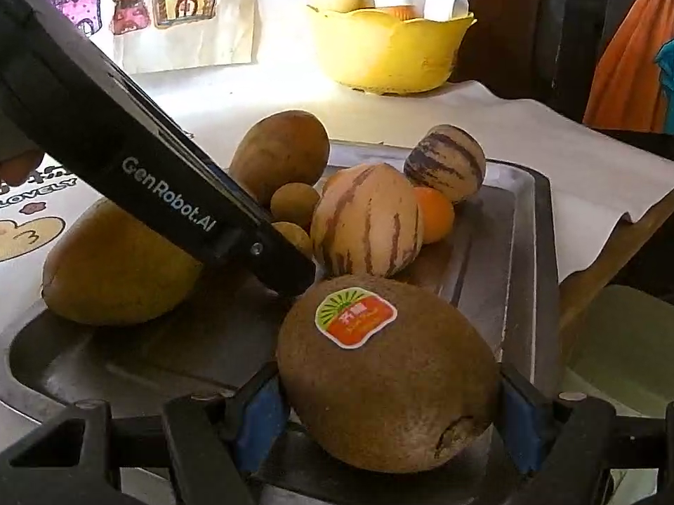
With a gradient filter shading the lower part of the frame, which of the yellow mango or the stickered kiwi receives heavier shading?
the stickered kiwi

A list of the two items meant to run from left to right was accidentally written right to left. Which item heads that mistaken list, the stickered kiwi or the yellow mango?
the stickered kiwi

Suppose the planner flips the frame vertically. Which side, right or left, holds the yellow mango?
left

If a sensor reports each object's distance from the lens in meters, which reading would be lower, the yellow mango or the stickered kiwi?
the stickered kiwi

For a loop over y counting down from height-1 in top-left-origin pixel coordinates, which is reached first, the yellow mango or the stickered kiwi?
the stickered kiwi

In a depth map from this camera where larger values mean farther, would the stickered kiwi have a larger value than the yellow mango?
no

